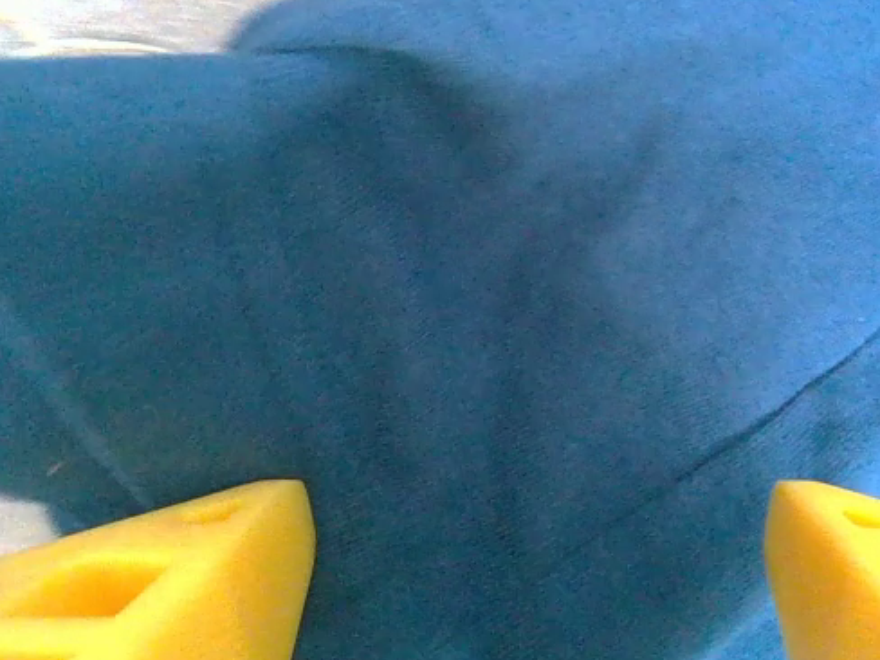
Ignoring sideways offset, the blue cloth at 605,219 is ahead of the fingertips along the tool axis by 0.03 m.
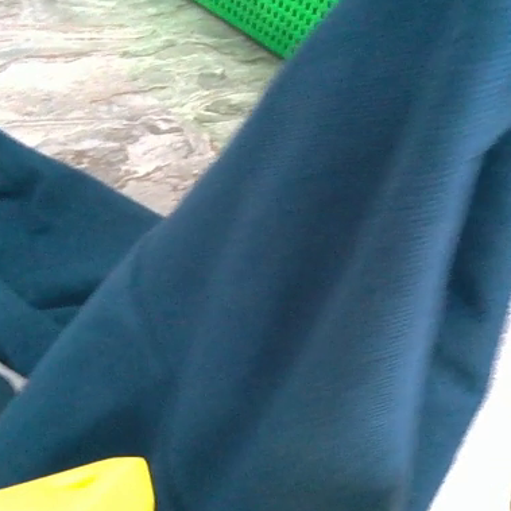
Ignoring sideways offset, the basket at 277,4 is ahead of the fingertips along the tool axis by 0.43 m.
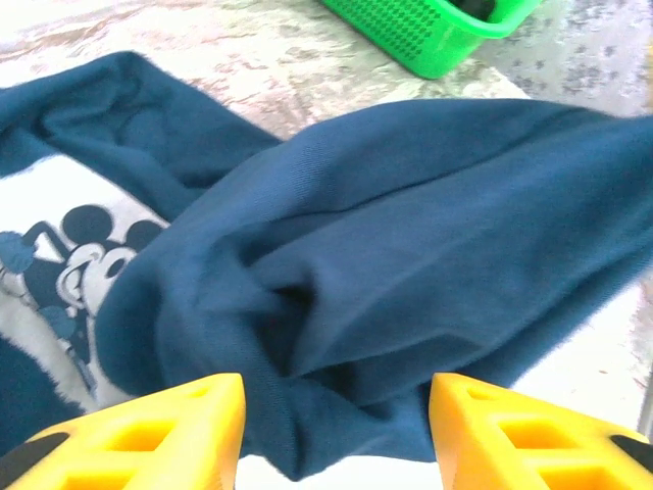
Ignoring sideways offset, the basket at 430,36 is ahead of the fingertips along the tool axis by 0.42 m.
